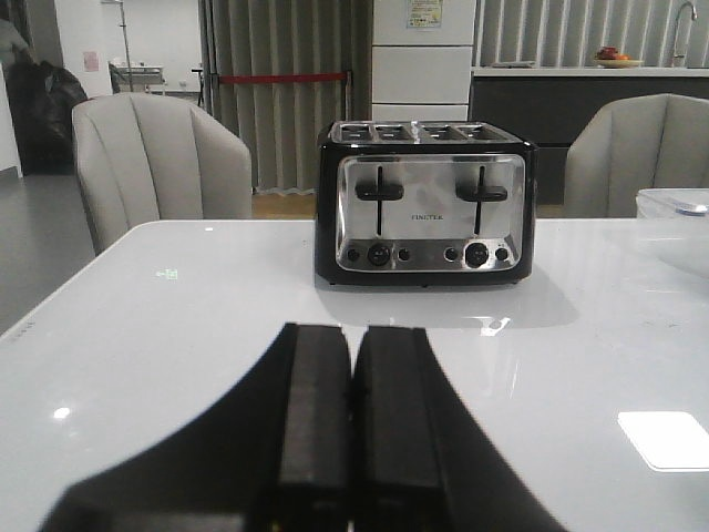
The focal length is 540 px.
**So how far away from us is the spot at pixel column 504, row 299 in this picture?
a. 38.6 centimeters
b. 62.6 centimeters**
b.

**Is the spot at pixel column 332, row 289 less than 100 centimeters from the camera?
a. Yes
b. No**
a.

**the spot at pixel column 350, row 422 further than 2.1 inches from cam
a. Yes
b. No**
a.

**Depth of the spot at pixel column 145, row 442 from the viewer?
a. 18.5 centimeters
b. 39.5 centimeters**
b.

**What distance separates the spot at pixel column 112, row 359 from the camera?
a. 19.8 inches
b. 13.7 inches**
a.

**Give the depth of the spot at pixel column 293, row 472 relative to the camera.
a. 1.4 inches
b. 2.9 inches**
b.

